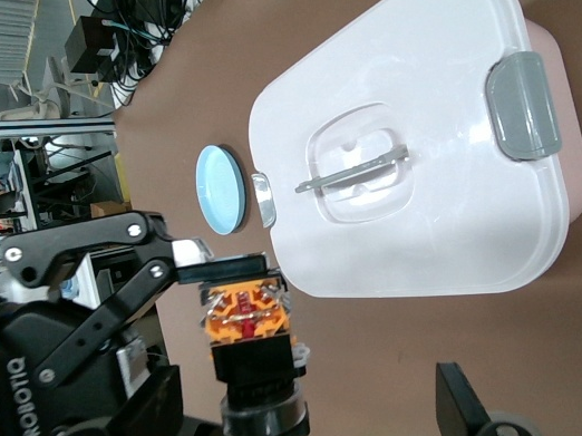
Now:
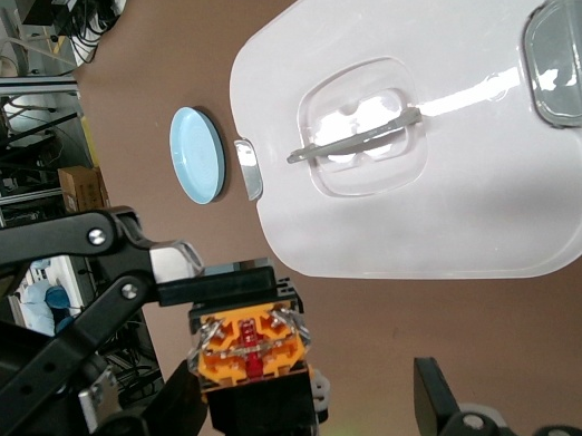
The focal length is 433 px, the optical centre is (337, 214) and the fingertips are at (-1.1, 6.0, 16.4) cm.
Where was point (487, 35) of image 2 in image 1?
[458, 84]
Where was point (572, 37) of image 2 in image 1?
[522, 86]
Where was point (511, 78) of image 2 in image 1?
[478, 119]
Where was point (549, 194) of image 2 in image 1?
[512, 217]
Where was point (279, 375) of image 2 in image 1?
[266, 336]
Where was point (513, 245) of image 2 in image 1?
[486, 263]
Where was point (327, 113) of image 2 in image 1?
[331, 149]
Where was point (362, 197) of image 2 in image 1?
[361, 223]
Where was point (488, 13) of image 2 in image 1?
[458, 67]
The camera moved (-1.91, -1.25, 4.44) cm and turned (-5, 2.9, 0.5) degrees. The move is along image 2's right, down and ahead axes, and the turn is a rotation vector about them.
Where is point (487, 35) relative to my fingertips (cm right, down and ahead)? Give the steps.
In image 1: (458, 84)
Lens distortion: small
With the camera's turn undone = (458, 84) rotated by (5, -2.9, -0.5) degrees = (437, 43)
Disparity in x = 437 − 487 = -50 px
Pixels from centre = 437 − 337 = 100 px
Depth = (focal length × move right − pixels from centre × move ahead) / disparity = (433 × (-1.91) − 100 × 4.44) / (-50) = (-827.03 − 444) / (-50) = -1271.03 / (-50) = 25.4 cm
Right of the camera = (x − centre x) × depth / focal length = (487 − 337) × 25.4 / 433 = 8.8 cm
Down from the camera = (y − centre y) × depth / focal length = (35 − 214) × 25.4 / 433 = -10.5 cm
Offset = (right, down, depth) − fingertips = (8.8, -10.5, 25.4) − (-1.1, 6.0, 16.4) = (9.9, -16.5, 9.0) cm
If I closed now, would that point be between the fingertips? no
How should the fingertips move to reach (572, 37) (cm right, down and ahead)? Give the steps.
In image 1: (522, 86)
Lens distortion: small
With the camera's turn undone = (522, 86) rotated by (5, -2.9, -0.5) degrees = (500, 45)
Disparity in x = 500 − 572 = -72 px
Pixels from centre = 500 − 337 = 163 px
Depth = (focal length × move right − pixels from centre × move ahead) / disparity = (433 × (-1.91) − 163 × 4.44) / (-72) = (-827.03 − 723.72) / (-72) = -1550.75 / (-72) = 21.5 cm
Right of the camera ≈ 11.8 cm
Down from the camera ≈ -8.9 cm
Offset = (right, down, depth) − fingertips = (11.8, -8.9, 21.5) − (-1.1, 6.0, 16.4) = (12.9, -14.9, 5.1) cm
If I closed now, would that point be between the fingertips? no
